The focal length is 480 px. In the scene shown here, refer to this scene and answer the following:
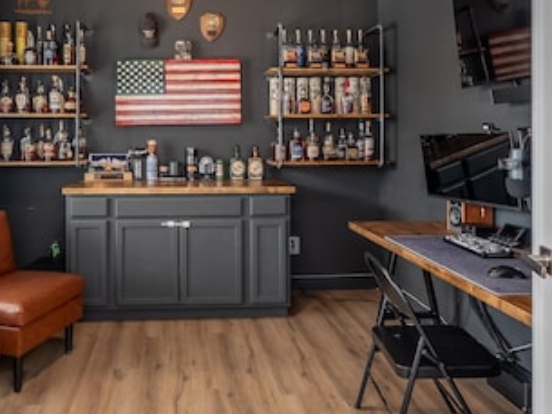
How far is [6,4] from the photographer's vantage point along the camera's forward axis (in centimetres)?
336

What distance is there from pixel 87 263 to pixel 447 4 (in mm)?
2895

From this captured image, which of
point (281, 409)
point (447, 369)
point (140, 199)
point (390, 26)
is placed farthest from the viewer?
point (390, 26)

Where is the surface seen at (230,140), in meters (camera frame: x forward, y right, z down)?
(3.97, -0.40, -0.57)

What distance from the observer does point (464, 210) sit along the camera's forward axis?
9.19 feet

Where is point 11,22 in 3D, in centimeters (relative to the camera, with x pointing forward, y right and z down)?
(338, -208, -144)

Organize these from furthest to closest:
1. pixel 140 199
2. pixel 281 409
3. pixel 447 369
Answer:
1. pixel 140 199
2. pixel 281 409
3. pixel 447 369

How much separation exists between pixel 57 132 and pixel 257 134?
64.6 inches

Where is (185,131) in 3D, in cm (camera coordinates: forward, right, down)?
(388, -76, -63)

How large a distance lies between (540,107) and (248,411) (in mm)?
1815

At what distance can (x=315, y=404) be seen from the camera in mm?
2546

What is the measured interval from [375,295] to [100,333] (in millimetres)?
2172

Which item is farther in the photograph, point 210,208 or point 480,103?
point 210,208

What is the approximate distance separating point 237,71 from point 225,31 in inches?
13.8

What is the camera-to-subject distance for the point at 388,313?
10.8 ft

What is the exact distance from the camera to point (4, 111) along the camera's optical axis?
3.37 m

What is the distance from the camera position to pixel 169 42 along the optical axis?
3.74 m

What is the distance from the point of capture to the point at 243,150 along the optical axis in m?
4.00

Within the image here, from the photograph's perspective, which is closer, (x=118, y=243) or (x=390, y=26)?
(x=118, y=243)

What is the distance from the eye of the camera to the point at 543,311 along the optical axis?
4.71ft

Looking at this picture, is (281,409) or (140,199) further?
(140,199)

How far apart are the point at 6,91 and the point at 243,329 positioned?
249cm

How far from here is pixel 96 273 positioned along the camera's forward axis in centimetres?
327
